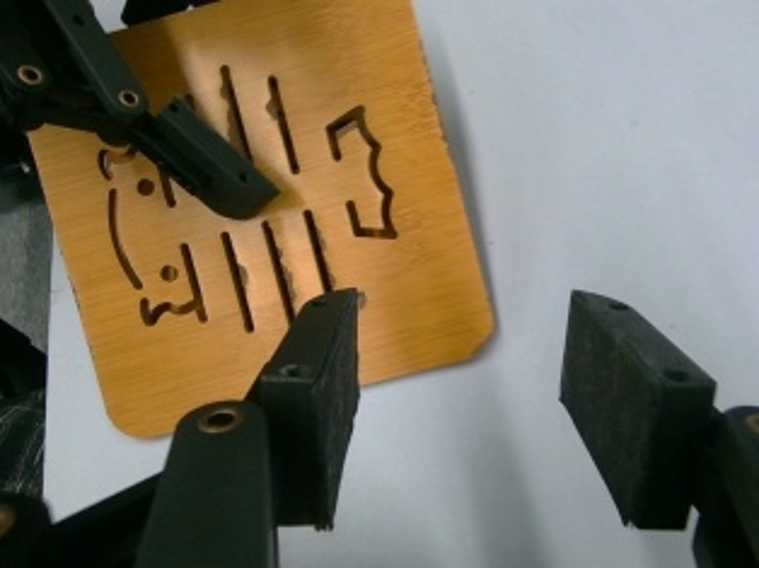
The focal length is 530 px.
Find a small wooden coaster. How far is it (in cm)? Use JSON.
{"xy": [303, 76], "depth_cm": 18.5}
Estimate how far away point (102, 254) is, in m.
0.187
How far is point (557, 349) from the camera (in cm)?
18.1
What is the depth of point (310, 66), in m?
0.185
